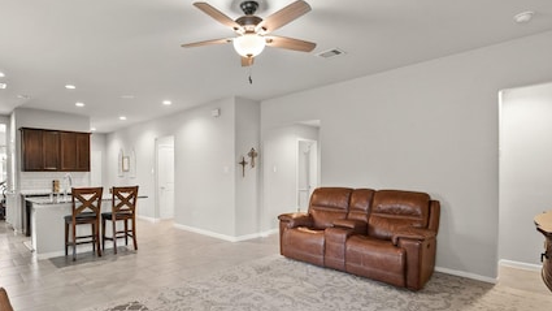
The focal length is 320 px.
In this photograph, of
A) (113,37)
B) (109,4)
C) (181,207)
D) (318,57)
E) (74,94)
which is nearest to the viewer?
(109,4)

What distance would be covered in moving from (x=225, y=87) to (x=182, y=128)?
218 cm

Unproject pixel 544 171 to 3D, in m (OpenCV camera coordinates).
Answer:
(3.38, 0.22, 4.51)

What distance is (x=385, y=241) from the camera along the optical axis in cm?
399

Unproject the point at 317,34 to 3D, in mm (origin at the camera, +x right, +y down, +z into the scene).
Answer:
(392, -1207, 3411)

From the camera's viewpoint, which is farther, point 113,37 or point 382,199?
point 382,199

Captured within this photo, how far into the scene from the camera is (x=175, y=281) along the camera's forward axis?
354 cm

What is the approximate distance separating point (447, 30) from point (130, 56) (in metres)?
3.39

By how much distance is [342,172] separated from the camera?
5.18 meters

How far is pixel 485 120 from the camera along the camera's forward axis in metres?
4.02

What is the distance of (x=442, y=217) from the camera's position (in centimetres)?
425

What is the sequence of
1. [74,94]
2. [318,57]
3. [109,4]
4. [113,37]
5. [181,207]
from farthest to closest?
1. [181,207]
2. [74,94]
3. [318,57]
4. [113,37]
5. [109,4]

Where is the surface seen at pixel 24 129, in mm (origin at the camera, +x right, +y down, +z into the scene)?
(-5330, -549, 6290)

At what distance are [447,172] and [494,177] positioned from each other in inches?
18.3

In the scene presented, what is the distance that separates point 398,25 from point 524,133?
2.73 metres

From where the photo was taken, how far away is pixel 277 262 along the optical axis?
4.45 meters

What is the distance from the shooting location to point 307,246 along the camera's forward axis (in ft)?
14.1

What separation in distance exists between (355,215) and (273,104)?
269 centimetres

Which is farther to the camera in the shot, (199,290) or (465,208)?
(465,208)

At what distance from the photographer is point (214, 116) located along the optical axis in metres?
6.24

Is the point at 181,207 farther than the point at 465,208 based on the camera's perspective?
Yes

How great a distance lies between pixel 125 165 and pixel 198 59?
6.48 m

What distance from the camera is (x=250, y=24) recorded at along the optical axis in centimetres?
260
